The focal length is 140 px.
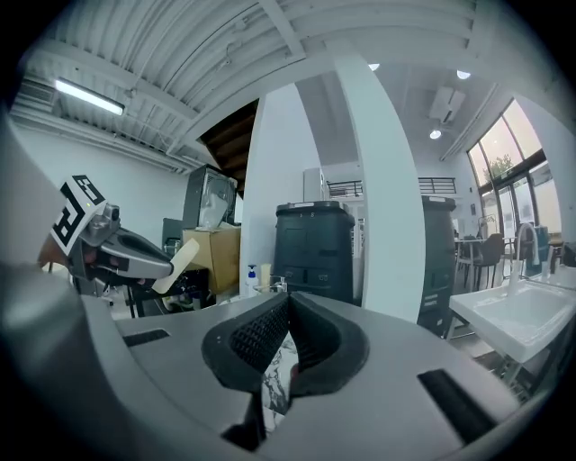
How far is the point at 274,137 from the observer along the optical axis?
1322mm

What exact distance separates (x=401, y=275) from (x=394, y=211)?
0.766 feet

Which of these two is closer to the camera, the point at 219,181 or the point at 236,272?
the point at 236,272

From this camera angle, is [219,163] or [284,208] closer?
[284,208]

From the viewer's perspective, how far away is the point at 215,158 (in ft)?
7.393

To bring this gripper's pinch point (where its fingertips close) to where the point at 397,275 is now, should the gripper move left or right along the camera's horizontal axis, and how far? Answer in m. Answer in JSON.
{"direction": "right", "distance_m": 0.391}

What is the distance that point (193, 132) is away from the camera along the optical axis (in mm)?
1658

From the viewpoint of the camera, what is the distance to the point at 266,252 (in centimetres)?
118.3

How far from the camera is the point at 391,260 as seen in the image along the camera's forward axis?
16.08 inches

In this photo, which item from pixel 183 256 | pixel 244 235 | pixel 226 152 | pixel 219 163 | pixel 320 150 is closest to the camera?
pixel 183 256

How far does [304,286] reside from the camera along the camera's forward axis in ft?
2.757

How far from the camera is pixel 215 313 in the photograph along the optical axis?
6.8 cm

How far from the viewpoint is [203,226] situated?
1.497m

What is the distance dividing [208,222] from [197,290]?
39.06 inches

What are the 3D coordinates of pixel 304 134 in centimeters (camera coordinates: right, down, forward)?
(30.1, -175.9, 230.1)

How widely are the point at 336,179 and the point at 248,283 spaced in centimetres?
607.5

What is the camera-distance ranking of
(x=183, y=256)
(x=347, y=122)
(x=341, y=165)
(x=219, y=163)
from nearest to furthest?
(x=183, y=256) < (x=219, y=163) < (x=347, y=122) < (x=341, y=165)

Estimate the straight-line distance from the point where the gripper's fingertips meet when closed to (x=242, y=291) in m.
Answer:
1.029

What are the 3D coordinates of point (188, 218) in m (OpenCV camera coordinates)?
(-1.344, -0.113, 1.584)

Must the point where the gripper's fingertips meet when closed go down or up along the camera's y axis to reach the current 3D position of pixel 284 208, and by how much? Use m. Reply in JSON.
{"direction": "up", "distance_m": 0.180}

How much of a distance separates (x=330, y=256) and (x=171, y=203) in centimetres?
380.1

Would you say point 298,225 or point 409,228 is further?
point 298,225

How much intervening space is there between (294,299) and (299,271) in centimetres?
81.0

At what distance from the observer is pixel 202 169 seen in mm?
1568

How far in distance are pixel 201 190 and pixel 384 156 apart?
6.014 ft

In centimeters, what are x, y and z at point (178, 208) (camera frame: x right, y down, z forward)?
(-282.1, -46.9, 291.5)

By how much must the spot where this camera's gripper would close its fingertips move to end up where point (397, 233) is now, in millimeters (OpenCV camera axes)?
(390, -29, 300)
